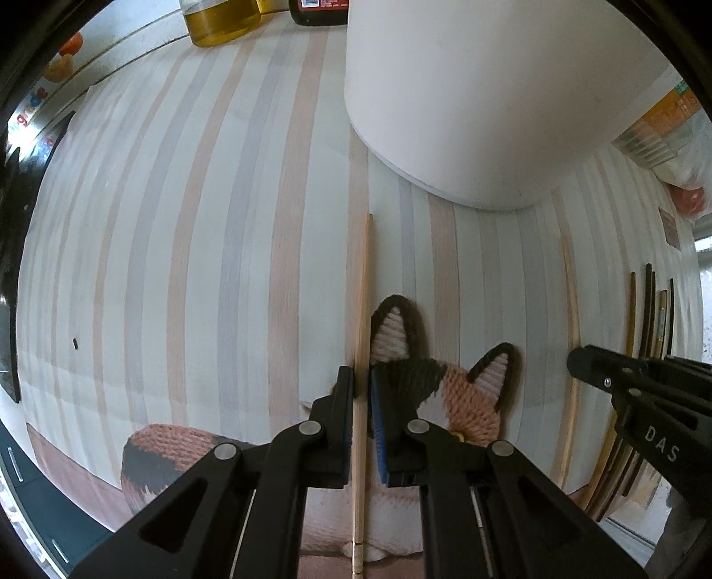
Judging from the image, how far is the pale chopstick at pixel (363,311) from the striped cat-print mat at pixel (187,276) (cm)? 9.3 centimeters
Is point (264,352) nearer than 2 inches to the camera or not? no
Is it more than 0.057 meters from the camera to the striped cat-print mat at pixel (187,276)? yes
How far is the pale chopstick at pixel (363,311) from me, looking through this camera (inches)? 4.9 inches
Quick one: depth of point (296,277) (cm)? 12.4 centimeters
